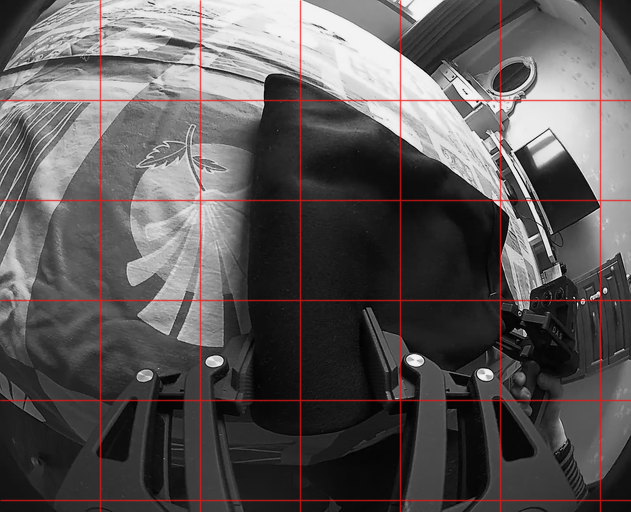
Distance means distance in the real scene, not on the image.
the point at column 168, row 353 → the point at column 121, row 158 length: 125 millimeters.
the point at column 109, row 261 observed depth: 91 millimeters.
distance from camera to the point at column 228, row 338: 110 millimeters.
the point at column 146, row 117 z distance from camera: 129 millimeters.
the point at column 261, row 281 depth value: 99 millimeters.
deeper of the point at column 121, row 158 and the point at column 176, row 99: The point at column 176, row 99.
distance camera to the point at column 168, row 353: 92 millimeters.
